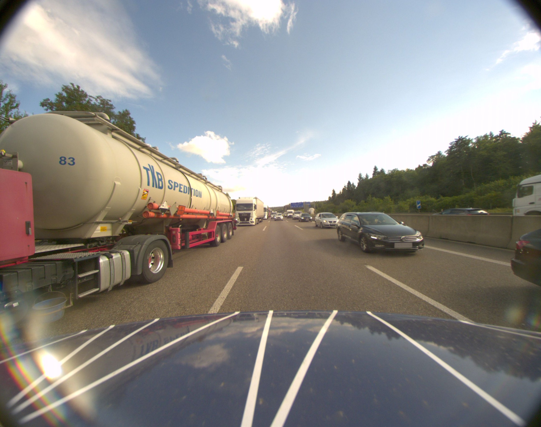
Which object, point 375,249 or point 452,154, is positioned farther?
point 452,154

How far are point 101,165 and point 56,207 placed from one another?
95 centimetres

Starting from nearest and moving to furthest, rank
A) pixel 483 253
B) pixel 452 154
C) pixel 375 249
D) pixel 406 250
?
1. pixel 406 250
2. pixel 375 249
3. pixel 483 253
4. pixel 452 154

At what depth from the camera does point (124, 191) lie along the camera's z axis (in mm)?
3866

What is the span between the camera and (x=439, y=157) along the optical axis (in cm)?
7813

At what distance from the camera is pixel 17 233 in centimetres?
235

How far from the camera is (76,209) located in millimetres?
3203

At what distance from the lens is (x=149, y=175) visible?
15.4ft

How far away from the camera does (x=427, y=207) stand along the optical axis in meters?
47.6

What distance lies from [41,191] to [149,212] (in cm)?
165

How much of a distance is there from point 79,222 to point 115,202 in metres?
0.63

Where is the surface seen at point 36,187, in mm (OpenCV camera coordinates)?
(-3717, -444, 3001)

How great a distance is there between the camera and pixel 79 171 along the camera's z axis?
317cm

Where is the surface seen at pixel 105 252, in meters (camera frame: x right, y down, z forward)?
(-3.56, 0.80, 4.08)

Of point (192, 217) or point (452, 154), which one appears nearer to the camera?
point (192, 217)

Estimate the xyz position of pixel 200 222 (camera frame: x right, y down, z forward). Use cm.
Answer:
(-283, 26, 752)

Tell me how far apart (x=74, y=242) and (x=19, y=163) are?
4.76 feet

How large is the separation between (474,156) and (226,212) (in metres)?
89.3

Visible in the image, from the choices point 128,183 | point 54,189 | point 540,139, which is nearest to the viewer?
point 54,189

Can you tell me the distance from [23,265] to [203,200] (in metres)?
5.85

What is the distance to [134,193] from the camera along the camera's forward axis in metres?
4.18

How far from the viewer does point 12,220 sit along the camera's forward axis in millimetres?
2307

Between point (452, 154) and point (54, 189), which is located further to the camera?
point (452, 154)
